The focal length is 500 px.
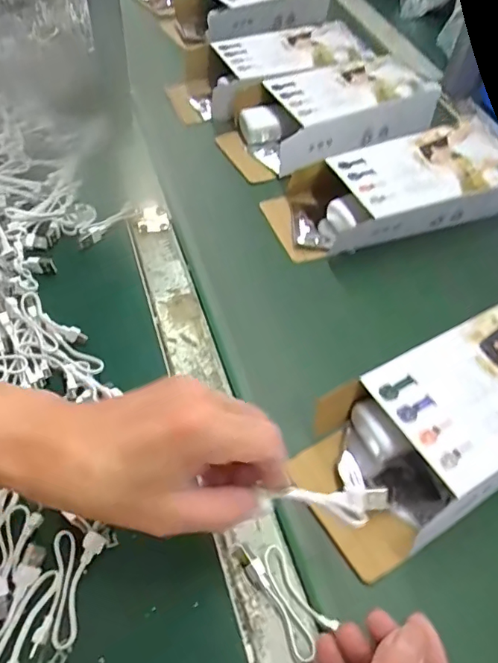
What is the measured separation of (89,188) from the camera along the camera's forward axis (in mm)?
490

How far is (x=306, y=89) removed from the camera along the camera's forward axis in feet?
1.897

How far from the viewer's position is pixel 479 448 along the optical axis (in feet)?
1.061

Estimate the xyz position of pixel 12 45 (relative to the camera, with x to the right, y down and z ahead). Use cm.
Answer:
(-25.4, -30.7, 53.5)

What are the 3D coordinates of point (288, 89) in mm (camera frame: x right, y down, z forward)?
(44, -276, 574)

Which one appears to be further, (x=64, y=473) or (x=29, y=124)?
(x=29, y=124)

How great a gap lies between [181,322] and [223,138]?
26.9cm

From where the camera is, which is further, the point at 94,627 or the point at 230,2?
the point at 230,2

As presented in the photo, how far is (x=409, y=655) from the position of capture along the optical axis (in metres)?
0.244

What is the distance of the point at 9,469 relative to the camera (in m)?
0.214

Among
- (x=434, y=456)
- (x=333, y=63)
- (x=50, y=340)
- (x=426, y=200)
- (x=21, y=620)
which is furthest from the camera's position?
(x=333, y=63)

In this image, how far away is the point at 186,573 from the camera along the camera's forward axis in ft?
1.001

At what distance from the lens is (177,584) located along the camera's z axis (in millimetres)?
302

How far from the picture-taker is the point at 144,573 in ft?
1.001

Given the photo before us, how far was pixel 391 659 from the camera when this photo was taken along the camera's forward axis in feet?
0.795

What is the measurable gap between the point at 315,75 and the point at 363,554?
1.729 feet

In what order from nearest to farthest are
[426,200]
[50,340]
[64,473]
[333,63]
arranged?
[64,473] < [50,340] < [426,200] < [333,63]

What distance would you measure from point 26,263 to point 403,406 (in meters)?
0.330

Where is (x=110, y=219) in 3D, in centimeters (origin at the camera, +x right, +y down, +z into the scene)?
(-13.2, -10.7, 47.6)

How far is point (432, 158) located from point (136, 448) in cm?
43.9

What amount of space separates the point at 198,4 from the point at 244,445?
2.436 ft

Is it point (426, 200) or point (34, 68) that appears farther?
point (34, 68)

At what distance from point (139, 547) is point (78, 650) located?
6.3cm
